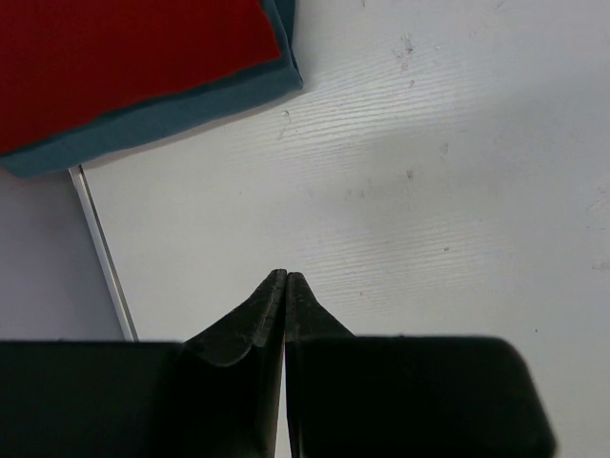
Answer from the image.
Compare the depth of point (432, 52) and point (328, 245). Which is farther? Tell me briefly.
Comparing point (432, 52) with point (328, 245), the object at greater depth is point (328, 245).
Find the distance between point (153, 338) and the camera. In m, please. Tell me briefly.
Point (153, 338) has a depth from the camera of 0.367 metres.
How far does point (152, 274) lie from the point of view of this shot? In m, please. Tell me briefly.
The camera is separated from point (152, 274) by 0.348 metres.
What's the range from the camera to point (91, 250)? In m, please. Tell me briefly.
Point (91, 250) has a depth from the camera of 0.396 metres.
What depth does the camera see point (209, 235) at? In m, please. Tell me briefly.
The distance from the camera to point (209, 235) is 0.324 metres.
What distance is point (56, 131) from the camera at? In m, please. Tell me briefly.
Measured from the camera, point (56, 131) is 0.251 metres away.
